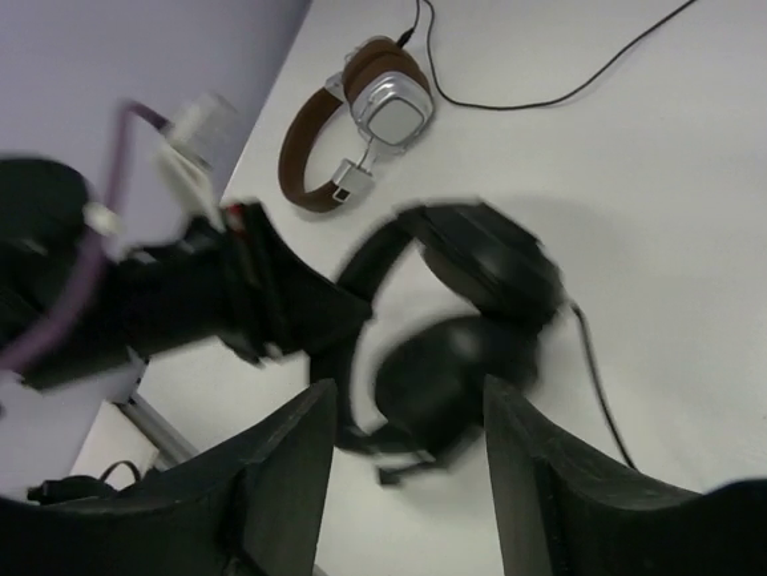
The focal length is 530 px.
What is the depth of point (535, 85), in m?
0.451
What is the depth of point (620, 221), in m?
0.369
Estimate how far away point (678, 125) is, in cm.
36.4
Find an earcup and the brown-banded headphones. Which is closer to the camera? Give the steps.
Earcup: at (430, 379), depth ≈ 25.9 cm
Brown-banded headphones: at (382, 85), depth ≈ 46.6 cm
Compare the depths: 25.9 < 46.6
Closer to the camera: earcup
